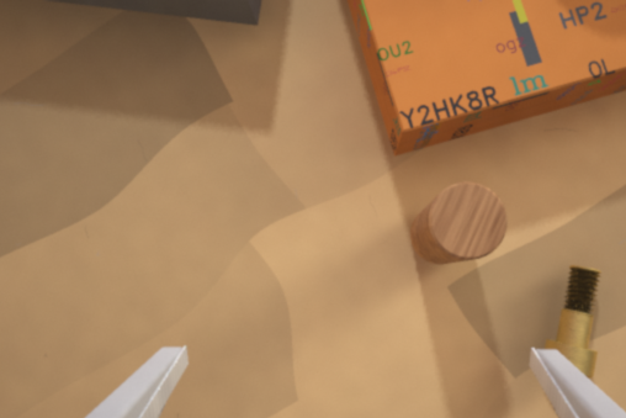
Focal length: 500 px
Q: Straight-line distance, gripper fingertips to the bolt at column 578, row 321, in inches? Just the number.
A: 3.9
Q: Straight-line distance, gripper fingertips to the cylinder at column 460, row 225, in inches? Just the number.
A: 2.0
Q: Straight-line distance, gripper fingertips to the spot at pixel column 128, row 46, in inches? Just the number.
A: 6.8
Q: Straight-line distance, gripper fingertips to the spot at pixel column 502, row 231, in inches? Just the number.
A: 2.3
